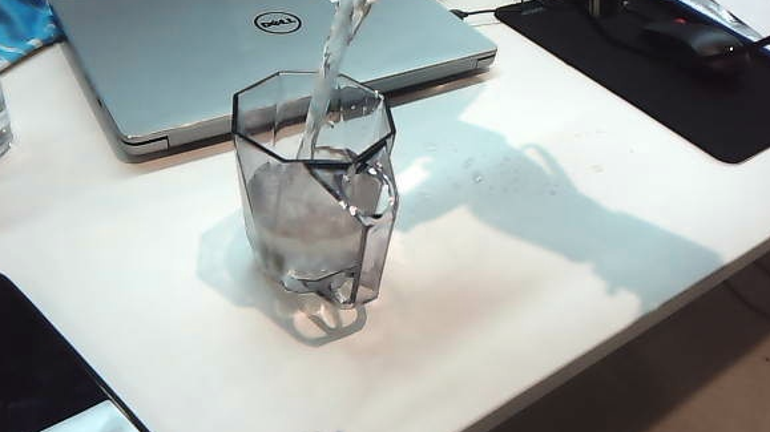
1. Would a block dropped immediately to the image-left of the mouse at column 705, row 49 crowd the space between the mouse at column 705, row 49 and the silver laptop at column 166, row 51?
Yes
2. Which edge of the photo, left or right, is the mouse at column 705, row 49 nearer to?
Right
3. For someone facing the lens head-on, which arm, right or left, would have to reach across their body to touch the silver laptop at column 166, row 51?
Left
